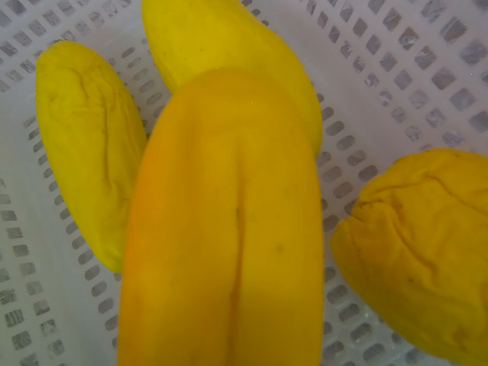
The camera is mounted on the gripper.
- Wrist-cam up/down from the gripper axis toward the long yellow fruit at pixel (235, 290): up
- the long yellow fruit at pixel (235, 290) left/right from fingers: right: 4 mm
